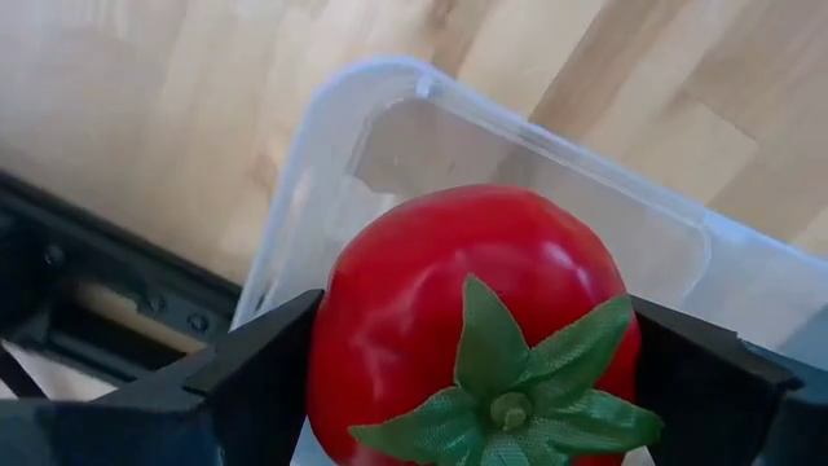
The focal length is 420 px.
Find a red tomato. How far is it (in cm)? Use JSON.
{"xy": [484, 231], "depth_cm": 7.7}
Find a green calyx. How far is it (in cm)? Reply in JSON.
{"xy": [522, 414], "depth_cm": 6.6}
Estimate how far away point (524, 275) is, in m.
0.072
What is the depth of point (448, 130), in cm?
18.0
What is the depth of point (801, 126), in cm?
17.7
